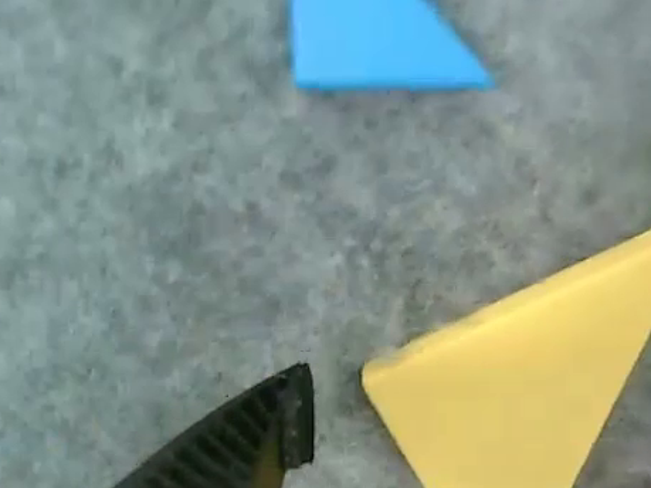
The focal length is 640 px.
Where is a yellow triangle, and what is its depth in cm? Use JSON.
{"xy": [533, 417], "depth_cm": 14.1}
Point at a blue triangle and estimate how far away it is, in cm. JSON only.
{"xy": [362, 23], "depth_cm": 11.3}
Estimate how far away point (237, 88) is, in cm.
12.5
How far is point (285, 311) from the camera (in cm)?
14.1
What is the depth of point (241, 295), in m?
0.140
